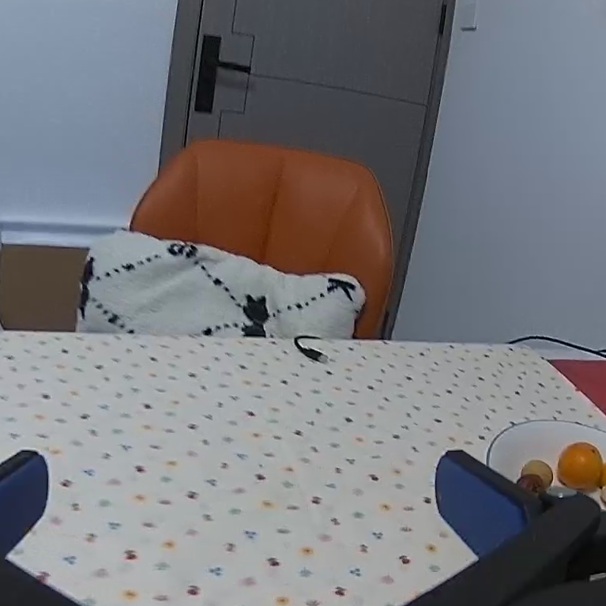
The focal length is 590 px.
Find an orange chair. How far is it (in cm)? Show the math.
Pixel: (274, 215)
Edge pixels: (169, 160), (394, 266)
Span in pixels = sqrt((394 - 169)^2 + (266 - 160)^2) = 249 px
True span: about 46.3 cm
Distance from the camera = focal length * true span / span in pixels = 590 * 46.3 / 249 = 109.7 cm
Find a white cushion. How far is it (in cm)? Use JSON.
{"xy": [219, 294], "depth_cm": 98.4}
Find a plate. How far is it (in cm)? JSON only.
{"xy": [521, 439], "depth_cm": 45.8}
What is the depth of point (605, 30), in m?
1.07
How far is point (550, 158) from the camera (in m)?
1.31
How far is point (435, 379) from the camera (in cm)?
62.0
